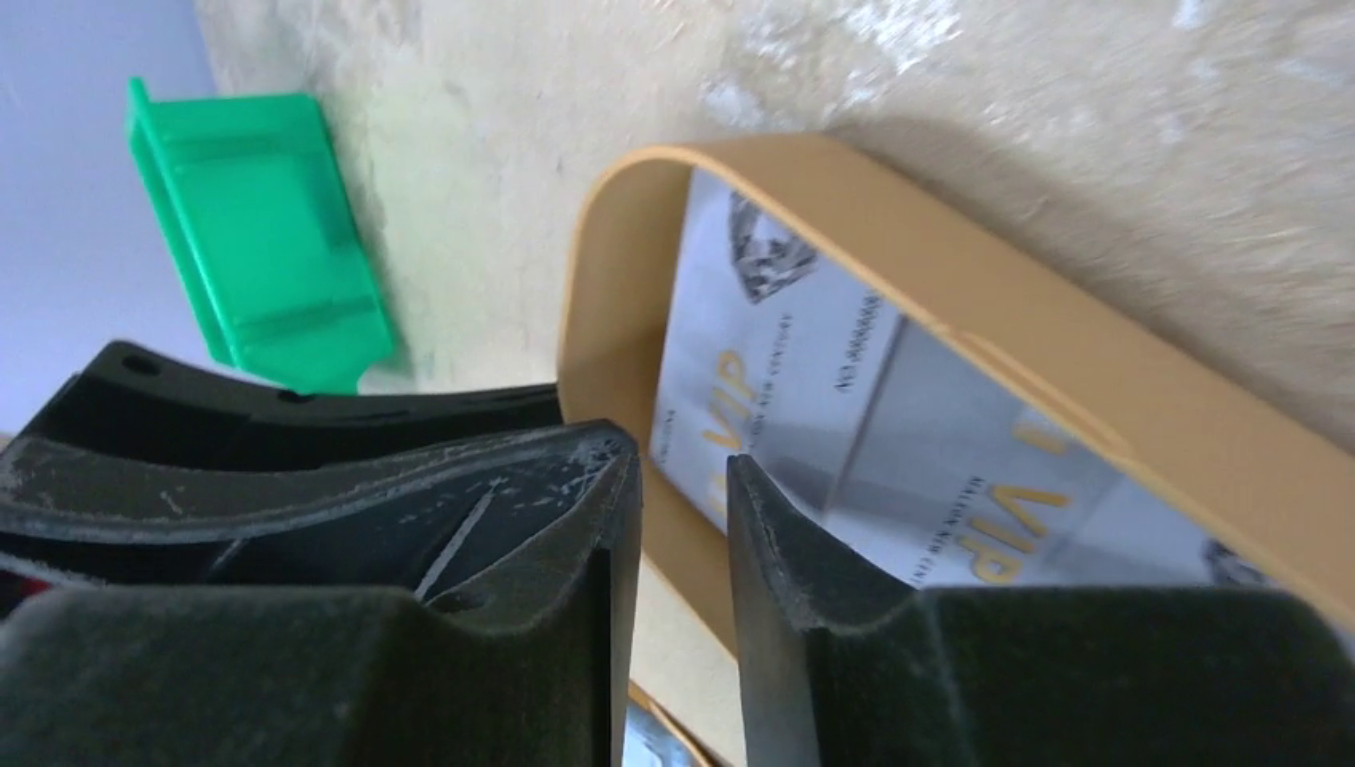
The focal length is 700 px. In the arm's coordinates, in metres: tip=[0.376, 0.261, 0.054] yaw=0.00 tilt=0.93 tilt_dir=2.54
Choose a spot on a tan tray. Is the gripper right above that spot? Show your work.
Tan tray: pixel (1234, 464)
Going straight down, the gripper lands at: (729, 444)
Gap right in the image ≈ 0.088 m
Gap up in the image ≈ 0.033 m (as if seen from straight overhead; perspective puts the point's pixel below the landing spot)
Image right, in the arm's axes = (cos(yaw), sin(yaw)) = (cos(0.00), sin(0.00)) = (1.000, 0.000)
Image up, in the arm's axes = (-sin(yaw), cos(yaw)) = (0.000, 1.000)
Move = gap right * image right + gap up * image up = 0.088 * (1.000, 0.000) + 0.033 * (0.000, 1.000) = (0.088, 0.033) m
New position = tip + move = (0.376, 0.261) + (0.088, 0.033) = (0.464, 0.294) m
Length of the move = sqrt(0.088^2 + 0.033^2) = 0.094 m
Lined up (within 0.02 m)? 0.094 >= 0.02, so no
